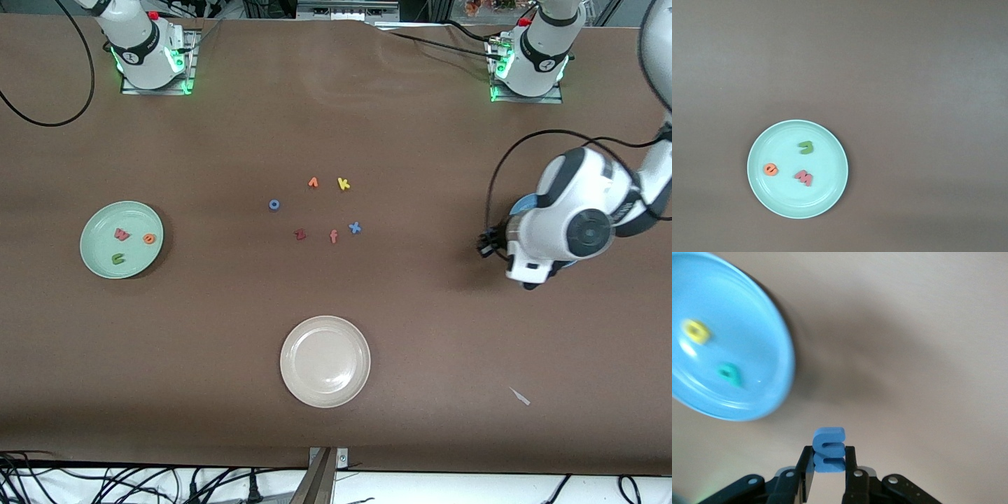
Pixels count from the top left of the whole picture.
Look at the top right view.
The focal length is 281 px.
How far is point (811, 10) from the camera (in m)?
0.514
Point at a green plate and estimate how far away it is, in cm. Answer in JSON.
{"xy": [795, 201], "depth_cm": 58.1}
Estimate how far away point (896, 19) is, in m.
0.508
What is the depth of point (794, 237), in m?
0.602
